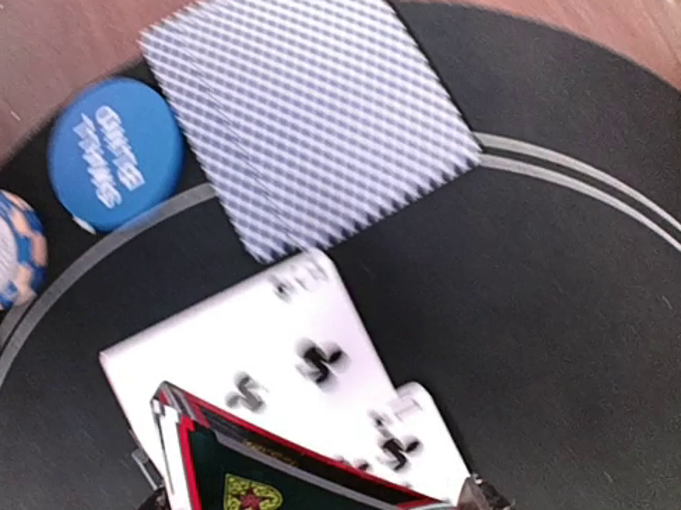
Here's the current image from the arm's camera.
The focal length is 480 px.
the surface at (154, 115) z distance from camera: 5 in
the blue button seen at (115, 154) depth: 5 in
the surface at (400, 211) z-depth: 6 in
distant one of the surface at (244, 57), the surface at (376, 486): the surface at (244, 57)
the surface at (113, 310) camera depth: 6 in
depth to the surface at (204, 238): 6 in
